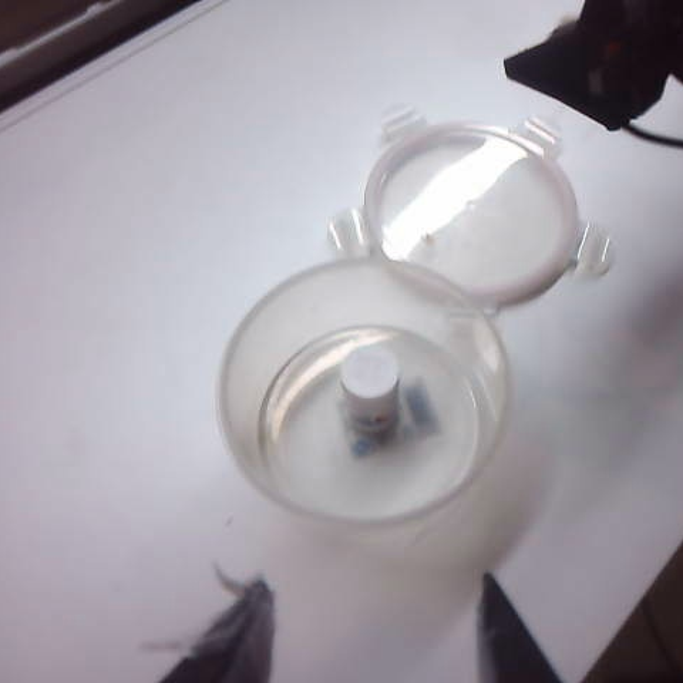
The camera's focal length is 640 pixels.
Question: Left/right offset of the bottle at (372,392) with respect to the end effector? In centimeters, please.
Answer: 2.9 cm left

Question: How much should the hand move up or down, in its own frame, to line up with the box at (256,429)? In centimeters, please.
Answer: 16.1 cm down

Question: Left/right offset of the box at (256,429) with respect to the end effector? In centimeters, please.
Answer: 10.6 cm left

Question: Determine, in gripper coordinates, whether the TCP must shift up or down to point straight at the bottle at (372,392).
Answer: down

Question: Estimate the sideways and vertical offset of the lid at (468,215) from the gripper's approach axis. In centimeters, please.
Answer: 2.7 cm right / 6.9 cm down

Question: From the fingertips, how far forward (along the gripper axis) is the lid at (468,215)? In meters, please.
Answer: 0.399 m

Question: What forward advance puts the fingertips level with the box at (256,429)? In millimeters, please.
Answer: 259 mm

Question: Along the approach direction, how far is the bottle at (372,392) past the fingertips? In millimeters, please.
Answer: 224 mm

